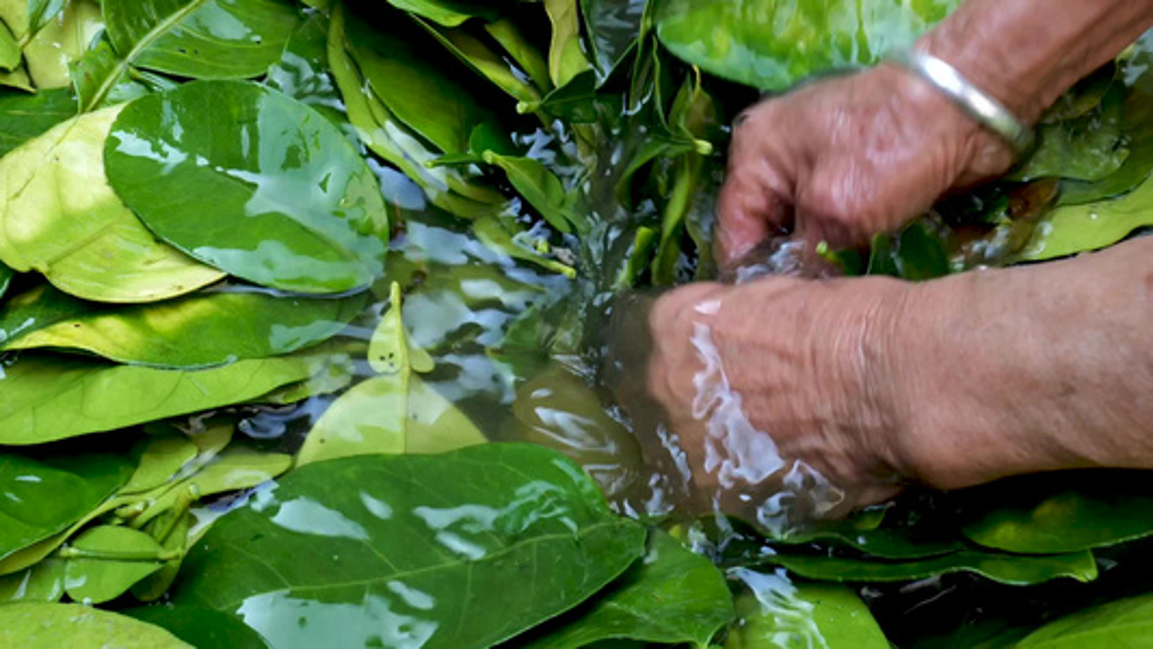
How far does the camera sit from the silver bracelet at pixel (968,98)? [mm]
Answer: roughly 637 millimetres
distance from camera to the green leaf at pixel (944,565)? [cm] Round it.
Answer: roughly 58 centimetres
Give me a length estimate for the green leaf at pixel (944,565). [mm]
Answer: roughly 116 millimetres
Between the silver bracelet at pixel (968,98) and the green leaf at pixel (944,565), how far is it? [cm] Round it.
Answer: roughly 19 centimetres
